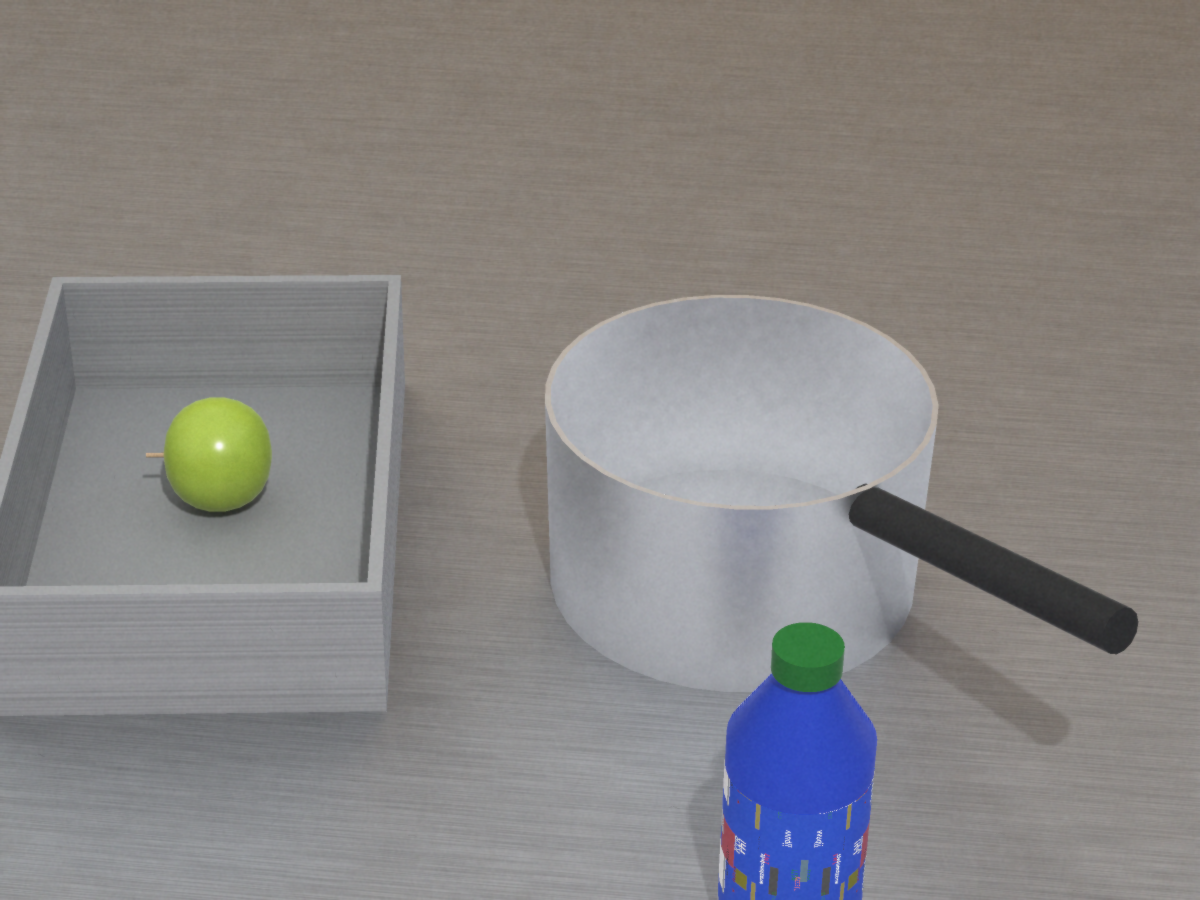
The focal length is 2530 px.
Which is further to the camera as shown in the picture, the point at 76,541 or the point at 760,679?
the point at 76,541

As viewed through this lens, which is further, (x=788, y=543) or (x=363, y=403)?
(x=363, y=403)

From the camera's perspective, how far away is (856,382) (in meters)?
1.37

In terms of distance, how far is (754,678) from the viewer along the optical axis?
4.161ft

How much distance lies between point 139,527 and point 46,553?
0.05 metres

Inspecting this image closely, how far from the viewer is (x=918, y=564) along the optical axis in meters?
1.36

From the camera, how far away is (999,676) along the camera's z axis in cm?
128.6

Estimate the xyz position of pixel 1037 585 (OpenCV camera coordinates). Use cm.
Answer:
(19.5, 6.0, 112.6)

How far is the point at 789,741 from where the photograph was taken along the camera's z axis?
1.05 meters

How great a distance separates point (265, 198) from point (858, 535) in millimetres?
612

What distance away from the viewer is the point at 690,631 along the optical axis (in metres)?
1.25

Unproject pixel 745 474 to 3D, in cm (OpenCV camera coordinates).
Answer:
(8.2, 1.4, 142.5)

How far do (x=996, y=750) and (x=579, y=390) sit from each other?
0.957 feet

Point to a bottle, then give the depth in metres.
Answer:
[798,778], 1.049 metres

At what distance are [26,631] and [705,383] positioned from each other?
1.304 feet

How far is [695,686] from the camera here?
1.27 metres

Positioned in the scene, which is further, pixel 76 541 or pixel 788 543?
pixel 76 541

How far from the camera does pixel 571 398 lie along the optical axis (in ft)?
4.39
